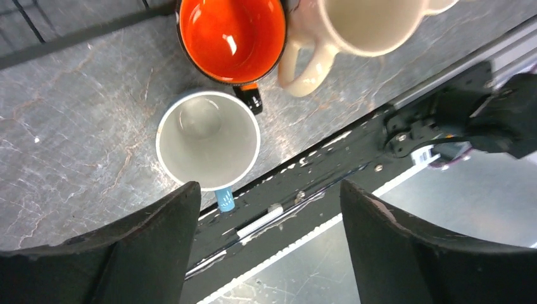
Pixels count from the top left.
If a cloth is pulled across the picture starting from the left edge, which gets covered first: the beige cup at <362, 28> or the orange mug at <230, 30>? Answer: the orange mug
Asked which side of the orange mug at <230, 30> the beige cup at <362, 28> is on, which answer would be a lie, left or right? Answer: left
